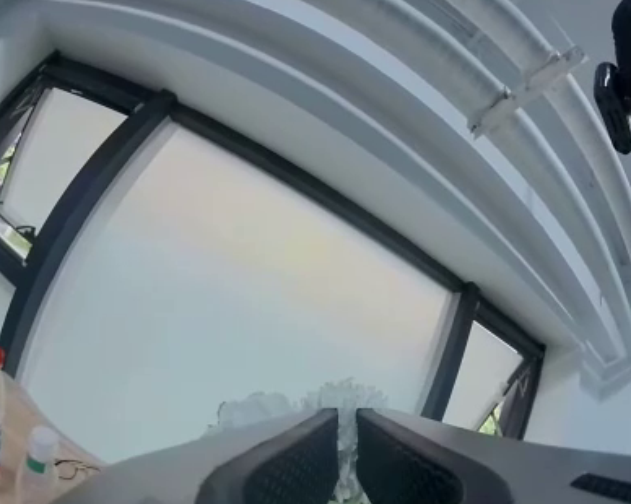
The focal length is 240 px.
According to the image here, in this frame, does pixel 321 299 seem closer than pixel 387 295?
Yes

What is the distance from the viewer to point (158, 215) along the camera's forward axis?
832 millimetres

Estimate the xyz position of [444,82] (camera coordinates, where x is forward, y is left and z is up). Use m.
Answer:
(0.618, -0.369, 0.525)

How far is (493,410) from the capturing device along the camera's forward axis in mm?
1177

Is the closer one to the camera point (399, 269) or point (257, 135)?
point (257, 135)

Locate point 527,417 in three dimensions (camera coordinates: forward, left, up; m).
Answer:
(0.983, -1.320, -0.994)

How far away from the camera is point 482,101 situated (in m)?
0.604

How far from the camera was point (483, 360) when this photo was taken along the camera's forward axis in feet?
3.819

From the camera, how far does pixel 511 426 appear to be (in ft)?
3.323

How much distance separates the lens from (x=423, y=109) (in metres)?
0.752

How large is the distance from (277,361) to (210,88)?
1002mm

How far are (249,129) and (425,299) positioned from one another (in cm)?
105.4

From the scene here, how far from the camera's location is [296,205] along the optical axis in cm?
99.8

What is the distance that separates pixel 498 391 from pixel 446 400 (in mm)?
703

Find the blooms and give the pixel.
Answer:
(348,397)

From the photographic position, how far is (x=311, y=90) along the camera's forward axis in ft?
2.480

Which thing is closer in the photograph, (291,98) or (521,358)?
(291,98)

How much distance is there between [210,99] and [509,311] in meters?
1.724
